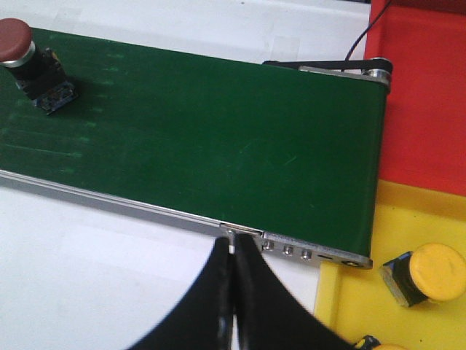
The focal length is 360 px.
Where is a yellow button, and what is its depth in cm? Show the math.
Pixel: (429, 273)
Endpoints: (420, 247), (428, 300)
Apparent size = sqrt((428 - 420)^2 + (300 - 247)^2) = 54 px
Actual size: about 3.5 cm
Distance from the camera = focal length * actual size / apparent size = 360 * 3.5 / 54 = 23.3 cm
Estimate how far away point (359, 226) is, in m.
0.264
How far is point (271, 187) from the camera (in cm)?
28.1
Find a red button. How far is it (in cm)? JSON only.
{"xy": [28, 63], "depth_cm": 27.0}
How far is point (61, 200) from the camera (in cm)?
36.2
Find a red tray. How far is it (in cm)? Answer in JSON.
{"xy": [429, 95], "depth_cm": 37.9}
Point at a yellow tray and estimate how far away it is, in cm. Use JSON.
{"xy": [407, 226], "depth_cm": 32.8}
